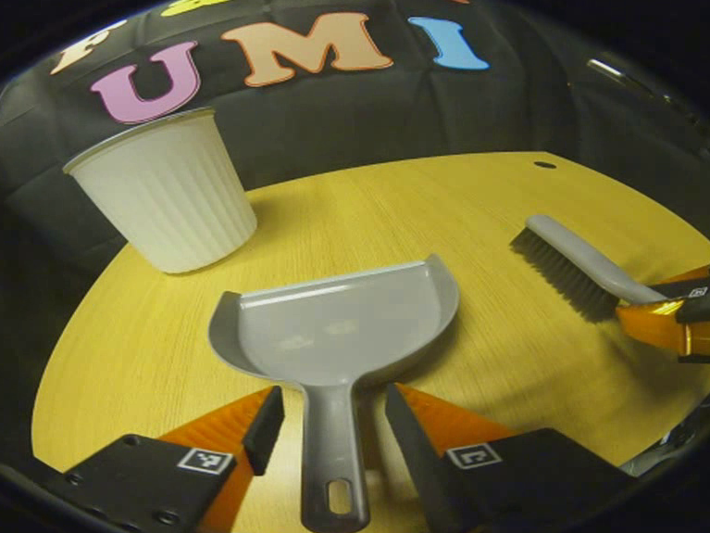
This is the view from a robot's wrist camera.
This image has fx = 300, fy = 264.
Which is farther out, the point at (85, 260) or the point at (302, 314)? Comparing the point at (85, 260) with the point at (302, 314), the object at greater depth is the point at (85, 260).
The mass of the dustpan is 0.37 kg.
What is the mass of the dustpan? 0.37 kg
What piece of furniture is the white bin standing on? A wooden table
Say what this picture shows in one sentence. A wide-angle view shows gripper fingers on either side of a grey dustpan's handle, with a white bin and a grey brush also at a wooden table in front of a black cloth with colourful letters.
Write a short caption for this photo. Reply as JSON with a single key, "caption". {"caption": "A grey dustpan, a brush and a white bin on a wooden table"}
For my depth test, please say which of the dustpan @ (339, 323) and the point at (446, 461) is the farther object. Of the dustpan @ (339, 323) and the point at (446, 461), the one sitting further away is the dustpan @ (339, 323).
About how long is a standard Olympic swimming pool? 50 metres
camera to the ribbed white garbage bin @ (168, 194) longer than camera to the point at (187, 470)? yes
